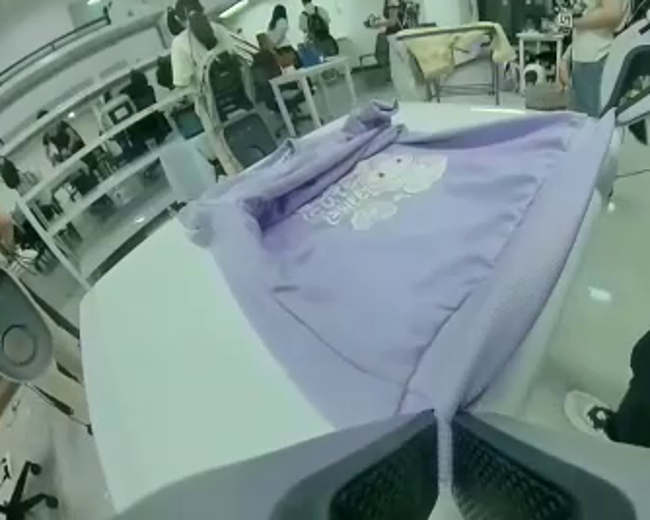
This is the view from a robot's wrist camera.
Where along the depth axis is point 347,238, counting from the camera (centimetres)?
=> 31.7 centimetres
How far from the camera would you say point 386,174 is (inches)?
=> 15.2 inches
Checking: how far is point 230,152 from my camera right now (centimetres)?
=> 201.8 centimetres
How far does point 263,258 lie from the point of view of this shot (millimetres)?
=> 332 millimetres
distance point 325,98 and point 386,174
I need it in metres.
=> 4.133 metres
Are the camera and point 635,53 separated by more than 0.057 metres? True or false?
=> true
